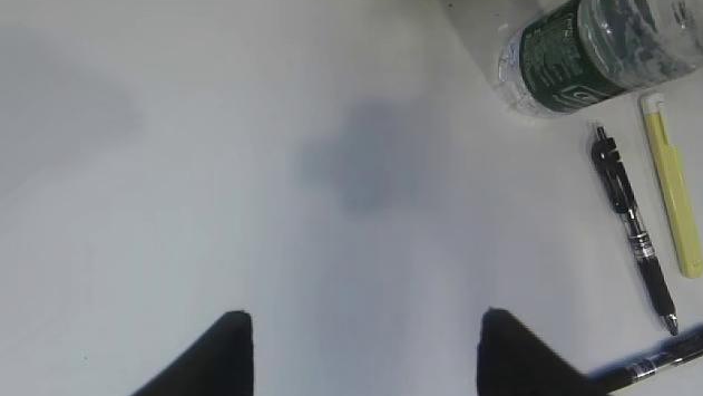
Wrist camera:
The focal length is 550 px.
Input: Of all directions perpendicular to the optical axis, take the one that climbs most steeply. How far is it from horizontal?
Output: about 16°
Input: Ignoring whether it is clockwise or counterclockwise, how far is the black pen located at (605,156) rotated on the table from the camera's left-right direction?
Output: about 66°
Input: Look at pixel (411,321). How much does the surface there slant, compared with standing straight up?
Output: about 90°
